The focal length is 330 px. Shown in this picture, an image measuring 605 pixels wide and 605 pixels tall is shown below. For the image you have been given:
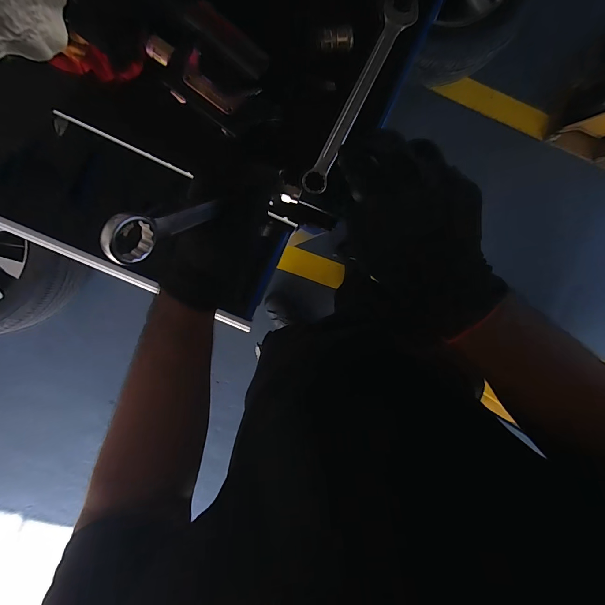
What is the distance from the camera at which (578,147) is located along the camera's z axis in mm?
1362

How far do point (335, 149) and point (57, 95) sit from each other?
0.311 m

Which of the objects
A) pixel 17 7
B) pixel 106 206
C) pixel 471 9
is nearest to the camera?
pixel 17 7

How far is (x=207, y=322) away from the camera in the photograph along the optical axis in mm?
310

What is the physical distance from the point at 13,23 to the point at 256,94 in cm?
23.6

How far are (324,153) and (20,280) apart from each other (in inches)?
47.55

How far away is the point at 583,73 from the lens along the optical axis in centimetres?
125.6

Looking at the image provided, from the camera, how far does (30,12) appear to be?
293mm

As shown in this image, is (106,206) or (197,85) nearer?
(197,85)

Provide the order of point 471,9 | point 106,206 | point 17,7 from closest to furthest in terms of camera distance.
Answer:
point 17,7, point 106,206, point 471,9

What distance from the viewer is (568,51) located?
4.089 feet

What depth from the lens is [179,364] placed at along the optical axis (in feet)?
1.005

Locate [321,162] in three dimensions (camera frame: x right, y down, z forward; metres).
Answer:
(0.020, -0.150, 0.345)

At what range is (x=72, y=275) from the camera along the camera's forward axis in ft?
3.827

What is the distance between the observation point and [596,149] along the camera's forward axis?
135.2cm

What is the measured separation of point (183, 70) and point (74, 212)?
405 mm

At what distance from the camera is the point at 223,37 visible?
1.015 feet

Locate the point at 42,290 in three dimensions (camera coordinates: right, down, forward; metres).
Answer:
(-0.864, -0.041, 1.083)

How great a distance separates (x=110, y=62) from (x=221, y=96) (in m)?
0.119

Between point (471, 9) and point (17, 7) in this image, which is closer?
point (17, 7)

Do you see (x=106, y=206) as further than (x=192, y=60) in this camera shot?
Yes

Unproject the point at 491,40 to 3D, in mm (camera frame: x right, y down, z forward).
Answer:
(663, -920, 1119)

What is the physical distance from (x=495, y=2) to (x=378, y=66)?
116.2 centimetres
